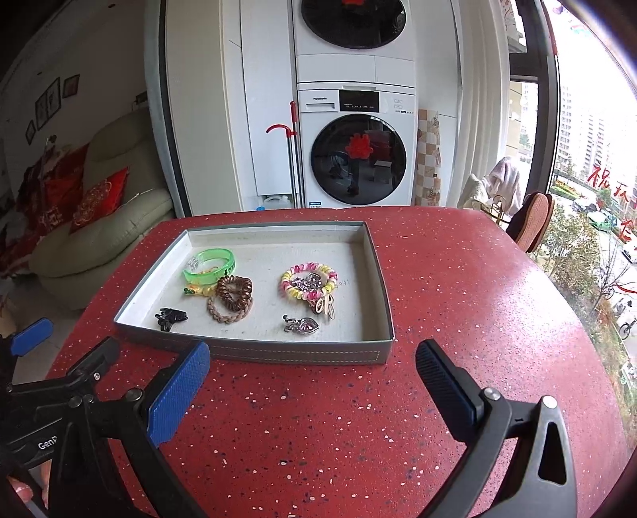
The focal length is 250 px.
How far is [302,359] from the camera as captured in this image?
0.201 metres

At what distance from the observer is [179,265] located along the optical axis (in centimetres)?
34.5

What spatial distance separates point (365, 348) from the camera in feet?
0.609

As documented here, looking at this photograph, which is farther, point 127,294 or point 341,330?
point 127,294

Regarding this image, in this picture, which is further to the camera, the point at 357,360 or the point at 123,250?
the point at 123,250

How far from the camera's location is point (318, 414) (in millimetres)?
171

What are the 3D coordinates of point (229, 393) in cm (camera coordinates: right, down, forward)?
(-7.1, 10.6, 18.6)

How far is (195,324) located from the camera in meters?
0.247

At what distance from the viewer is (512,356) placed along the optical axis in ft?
0.599

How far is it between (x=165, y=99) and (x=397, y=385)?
1205 millimetres

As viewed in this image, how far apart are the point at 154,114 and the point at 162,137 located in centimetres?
12.6

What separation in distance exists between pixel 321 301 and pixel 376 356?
0.085m

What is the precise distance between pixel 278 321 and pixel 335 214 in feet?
0.903

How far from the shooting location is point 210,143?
2.773 feet

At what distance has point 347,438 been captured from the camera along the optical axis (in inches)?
6.01

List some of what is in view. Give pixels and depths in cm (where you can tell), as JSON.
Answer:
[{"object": "grey tray", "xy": [303, 354], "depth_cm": 19.6}, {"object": "window", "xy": [589, 140]}, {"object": "green bangle", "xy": [210, 264]}]

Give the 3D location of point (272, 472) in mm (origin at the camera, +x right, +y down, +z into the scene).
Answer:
(-29, 145, 132)

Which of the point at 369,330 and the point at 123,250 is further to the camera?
the point at 123,250
